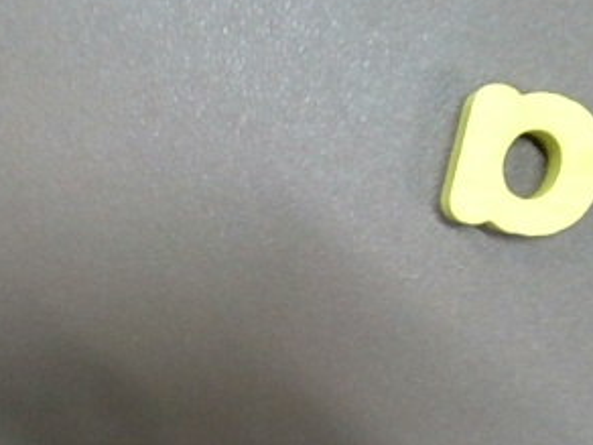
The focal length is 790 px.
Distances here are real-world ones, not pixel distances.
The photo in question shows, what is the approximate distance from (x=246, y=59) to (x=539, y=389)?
0.082 metres

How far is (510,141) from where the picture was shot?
0.146 metres

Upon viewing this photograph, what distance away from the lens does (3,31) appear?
140 mm

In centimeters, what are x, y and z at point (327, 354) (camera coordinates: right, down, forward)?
(0.6, 2.5, 15.0)

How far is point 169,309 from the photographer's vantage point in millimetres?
146

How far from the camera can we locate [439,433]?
0.153m

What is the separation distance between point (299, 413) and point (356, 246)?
33 millimetres

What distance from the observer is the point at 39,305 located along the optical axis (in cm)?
14.3

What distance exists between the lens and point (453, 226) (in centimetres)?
15.1

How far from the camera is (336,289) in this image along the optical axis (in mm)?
149

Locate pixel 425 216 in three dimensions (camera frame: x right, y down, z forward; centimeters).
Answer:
(2.3, -0.1, 15.0)

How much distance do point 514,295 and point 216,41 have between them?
0.236 ft

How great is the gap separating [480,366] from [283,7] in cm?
7.6

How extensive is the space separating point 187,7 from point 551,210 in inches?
2.91

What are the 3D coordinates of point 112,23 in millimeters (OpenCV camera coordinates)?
(-33, -36, 142)

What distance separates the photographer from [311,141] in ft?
0.483

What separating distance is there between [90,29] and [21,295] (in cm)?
5.0

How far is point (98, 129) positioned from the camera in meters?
0.143
